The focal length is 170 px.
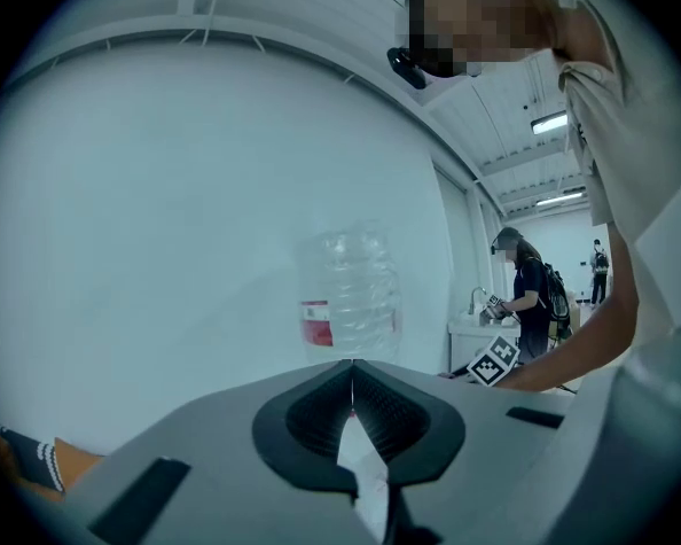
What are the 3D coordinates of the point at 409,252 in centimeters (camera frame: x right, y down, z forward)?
(41.3, -11.7, 98.0)

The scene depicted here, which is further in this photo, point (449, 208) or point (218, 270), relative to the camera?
point (449, 208)

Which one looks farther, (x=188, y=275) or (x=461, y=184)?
(x=461, y=184)

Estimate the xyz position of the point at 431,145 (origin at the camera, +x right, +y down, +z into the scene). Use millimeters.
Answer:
(908, -1294, 1379)

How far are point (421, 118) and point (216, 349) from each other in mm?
2293

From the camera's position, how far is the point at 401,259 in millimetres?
933

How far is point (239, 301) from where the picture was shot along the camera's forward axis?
1.647 feet

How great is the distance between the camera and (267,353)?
20.86 inches

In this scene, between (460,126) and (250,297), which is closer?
(250,297)

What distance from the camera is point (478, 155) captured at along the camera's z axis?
1.945m

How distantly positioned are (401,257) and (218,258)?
856mm

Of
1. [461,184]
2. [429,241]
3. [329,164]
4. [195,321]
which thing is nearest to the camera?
[195,321]

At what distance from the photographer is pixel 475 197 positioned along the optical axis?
205.8cm

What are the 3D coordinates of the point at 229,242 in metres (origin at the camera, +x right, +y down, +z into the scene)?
(-0.351, -0.094, 0.496)

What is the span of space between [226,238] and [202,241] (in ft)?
0.248

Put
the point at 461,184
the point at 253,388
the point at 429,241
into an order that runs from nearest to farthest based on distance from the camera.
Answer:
the point at 253,388 → the point at 429,241 → the point at 461,184

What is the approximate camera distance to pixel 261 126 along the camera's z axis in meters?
0.539

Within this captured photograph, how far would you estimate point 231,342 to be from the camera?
1.553 feet

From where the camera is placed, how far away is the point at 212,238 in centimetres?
46.8

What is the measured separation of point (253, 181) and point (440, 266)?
1299 millimetres

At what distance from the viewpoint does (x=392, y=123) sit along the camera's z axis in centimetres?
101.7

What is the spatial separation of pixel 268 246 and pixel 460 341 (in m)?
1.451

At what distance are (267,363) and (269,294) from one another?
235 millimetres
